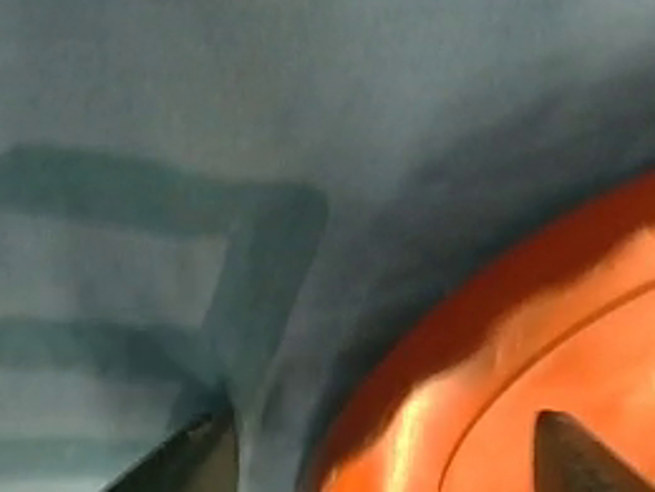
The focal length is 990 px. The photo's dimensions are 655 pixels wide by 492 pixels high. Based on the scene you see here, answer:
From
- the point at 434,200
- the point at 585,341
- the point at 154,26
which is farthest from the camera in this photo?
the point at 585,341

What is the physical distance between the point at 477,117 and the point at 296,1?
0.03 m

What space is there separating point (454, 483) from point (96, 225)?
3.31 inches

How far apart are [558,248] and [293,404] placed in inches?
1.88

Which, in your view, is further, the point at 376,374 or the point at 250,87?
the point at 376,374

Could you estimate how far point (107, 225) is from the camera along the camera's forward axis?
4.78 inches

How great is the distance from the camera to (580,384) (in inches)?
6.37

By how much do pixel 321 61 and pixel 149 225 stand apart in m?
0.03

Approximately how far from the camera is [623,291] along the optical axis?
0.486 feet

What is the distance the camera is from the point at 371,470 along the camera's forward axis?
15.9cm

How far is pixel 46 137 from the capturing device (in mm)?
112

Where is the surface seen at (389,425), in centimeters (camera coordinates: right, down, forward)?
(0.9, 2.6, 14.2)

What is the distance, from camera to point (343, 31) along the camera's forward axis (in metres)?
0.11

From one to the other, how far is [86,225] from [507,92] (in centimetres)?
5.4

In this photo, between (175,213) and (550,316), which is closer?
(175,213)

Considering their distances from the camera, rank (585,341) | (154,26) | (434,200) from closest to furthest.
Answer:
(154,26) → (434,200) → (585,341)

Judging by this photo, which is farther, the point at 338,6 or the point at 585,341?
the point at 585,341

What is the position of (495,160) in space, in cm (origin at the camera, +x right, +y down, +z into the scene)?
(2.2, -1.1, 13.0)

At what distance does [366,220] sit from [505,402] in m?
0.05

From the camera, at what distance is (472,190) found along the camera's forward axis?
0.13m

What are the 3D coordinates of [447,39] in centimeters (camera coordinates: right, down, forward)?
(1.4, -2.4, 11.6)

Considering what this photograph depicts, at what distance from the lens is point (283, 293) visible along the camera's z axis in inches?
5.34

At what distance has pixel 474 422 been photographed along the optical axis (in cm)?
16.2
